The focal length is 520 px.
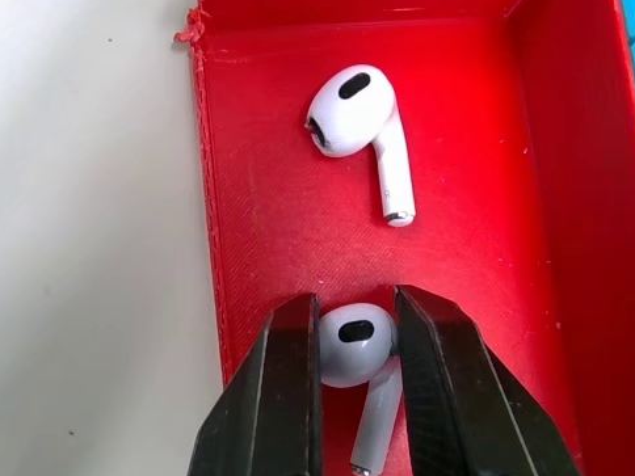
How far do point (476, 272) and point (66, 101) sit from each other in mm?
97

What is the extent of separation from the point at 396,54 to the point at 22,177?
0.085m

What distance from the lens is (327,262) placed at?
4.30 inches

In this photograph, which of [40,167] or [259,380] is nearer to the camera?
[259,380]

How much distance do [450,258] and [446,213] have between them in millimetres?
10

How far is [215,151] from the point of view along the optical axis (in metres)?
0.109

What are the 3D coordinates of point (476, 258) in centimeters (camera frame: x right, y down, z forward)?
(3.5, 0.5, 11.3)

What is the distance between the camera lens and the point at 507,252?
0.376 ft

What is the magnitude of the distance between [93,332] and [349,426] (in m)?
0.056

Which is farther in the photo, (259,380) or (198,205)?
(198,205)

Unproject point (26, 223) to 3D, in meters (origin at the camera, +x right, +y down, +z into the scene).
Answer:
(-0.061, -0.003, 0.107)

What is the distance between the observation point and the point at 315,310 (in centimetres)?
9.3

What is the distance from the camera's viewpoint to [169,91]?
11.4 centimetres

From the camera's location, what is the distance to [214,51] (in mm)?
111

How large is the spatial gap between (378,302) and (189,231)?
0.141ft

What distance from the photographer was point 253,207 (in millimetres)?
108

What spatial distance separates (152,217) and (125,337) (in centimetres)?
2.6

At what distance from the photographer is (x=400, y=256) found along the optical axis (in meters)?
0.111

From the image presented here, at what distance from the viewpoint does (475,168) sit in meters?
0.116

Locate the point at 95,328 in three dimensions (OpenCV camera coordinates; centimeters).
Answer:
(-4.6, 1.9, 10.6)
